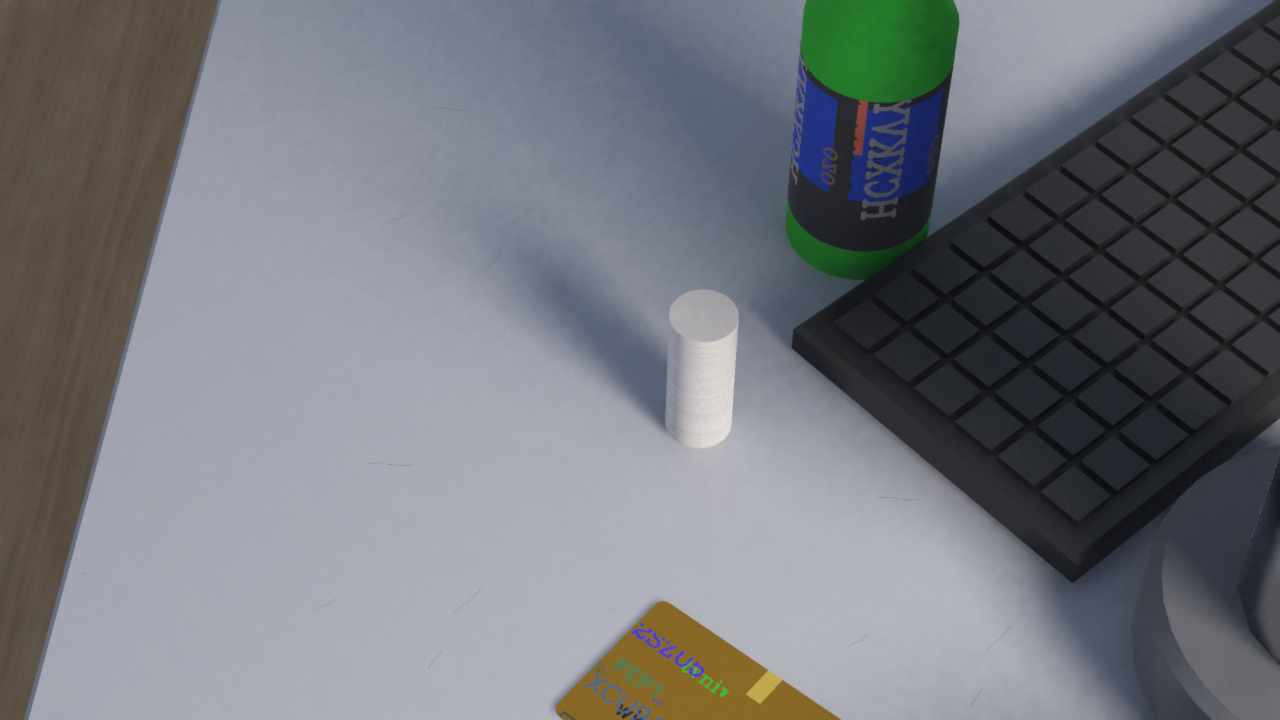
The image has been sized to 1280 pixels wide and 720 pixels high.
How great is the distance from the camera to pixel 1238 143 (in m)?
0.91

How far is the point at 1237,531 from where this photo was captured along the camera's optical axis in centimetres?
77.5

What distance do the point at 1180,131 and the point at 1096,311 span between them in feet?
0.31

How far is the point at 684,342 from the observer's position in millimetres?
798

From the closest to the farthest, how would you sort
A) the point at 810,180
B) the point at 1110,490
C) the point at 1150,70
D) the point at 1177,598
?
the point at 1177,598 → the point at 1110,490 → the point at 810,180 → the point at 1150,70

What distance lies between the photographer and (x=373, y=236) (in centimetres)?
89.7

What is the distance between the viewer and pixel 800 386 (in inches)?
33.66

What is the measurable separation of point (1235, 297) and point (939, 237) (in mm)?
104

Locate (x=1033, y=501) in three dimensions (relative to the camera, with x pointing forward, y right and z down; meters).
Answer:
(0.807, 0.127, 0.045)

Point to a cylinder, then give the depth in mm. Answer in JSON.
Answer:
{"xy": [701, 368], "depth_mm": 805}

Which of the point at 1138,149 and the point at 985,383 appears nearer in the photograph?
the point at 985,383

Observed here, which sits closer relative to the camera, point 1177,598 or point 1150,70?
point 1177,598

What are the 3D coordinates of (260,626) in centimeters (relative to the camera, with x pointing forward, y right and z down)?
(78.9, -11.9, 8.4)

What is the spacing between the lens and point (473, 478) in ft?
2.71

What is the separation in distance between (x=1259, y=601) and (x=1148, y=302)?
15.0 cm

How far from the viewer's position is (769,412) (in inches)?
33.36

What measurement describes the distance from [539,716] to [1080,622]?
0.17 metres

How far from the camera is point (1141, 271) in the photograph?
34.19 inches
